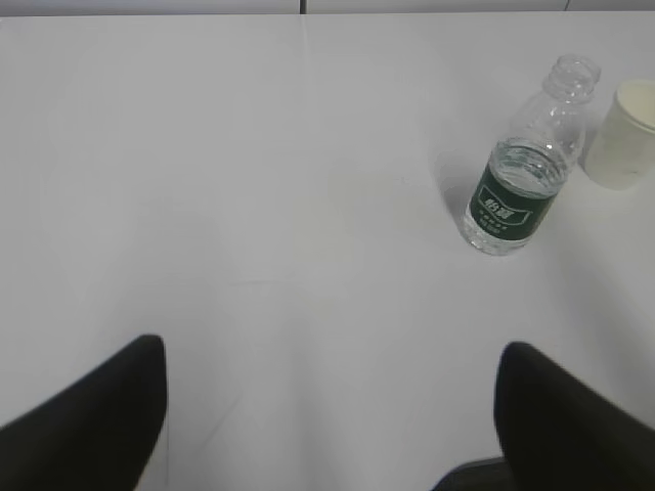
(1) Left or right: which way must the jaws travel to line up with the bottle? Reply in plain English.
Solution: Going by the photo, right.
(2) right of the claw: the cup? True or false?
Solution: true
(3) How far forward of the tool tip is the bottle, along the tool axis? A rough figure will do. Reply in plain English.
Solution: 10 inches or so.
